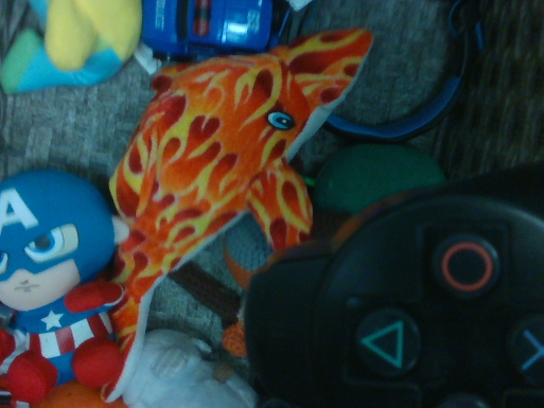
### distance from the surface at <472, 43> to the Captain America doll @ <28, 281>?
30.6 cm.

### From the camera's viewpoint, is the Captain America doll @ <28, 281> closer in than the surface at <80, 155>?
Yep.

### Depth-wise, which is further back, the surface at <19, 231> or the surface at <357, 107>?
The surface at <357, 107>.

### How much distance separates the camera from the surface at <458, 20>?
41.3 cm.

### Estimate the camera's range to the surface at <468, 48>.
40.5 cm.

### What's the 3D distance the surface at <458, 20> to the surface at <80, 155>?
26.9 cm.

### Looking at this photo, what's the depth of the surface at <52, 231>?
37.8 cm.

